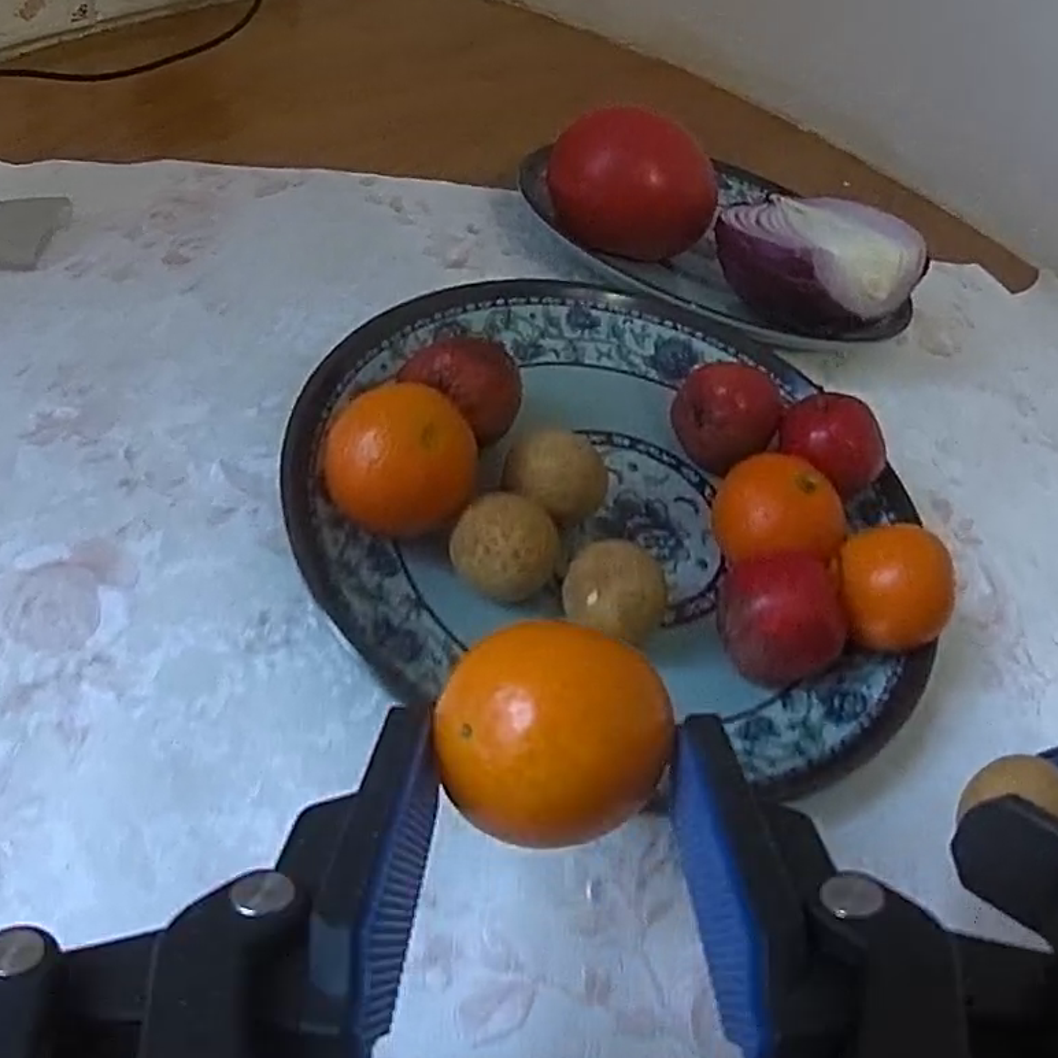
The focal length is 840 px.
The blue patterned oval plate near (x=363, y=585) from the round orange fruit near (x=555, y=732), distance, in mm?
Approx. 88 mm.
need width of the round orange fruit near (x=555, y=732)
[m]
Approx. 0.033 m.
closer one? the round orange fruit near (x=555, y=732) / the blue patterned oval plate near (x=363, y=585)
The round orange fruit.
